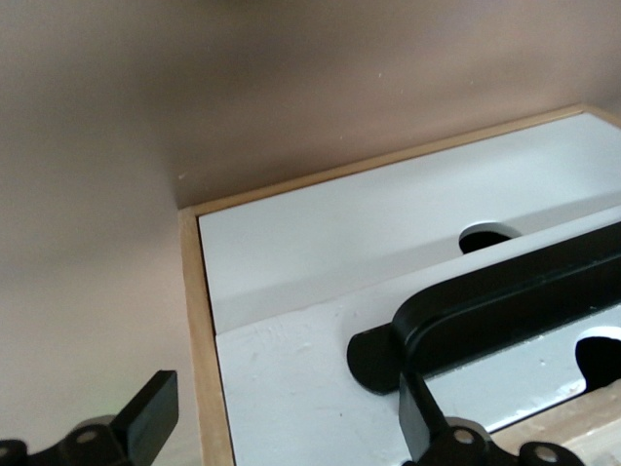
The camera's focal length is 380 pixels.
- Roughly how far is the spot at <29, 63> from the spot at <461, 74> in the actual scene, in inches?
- 10.3 inches
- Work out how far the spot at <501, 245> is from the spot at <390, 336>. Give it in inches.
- 3.7 inches
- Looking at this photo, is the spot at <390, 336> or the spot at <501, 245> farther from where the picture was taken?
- the spot at <501, 245>
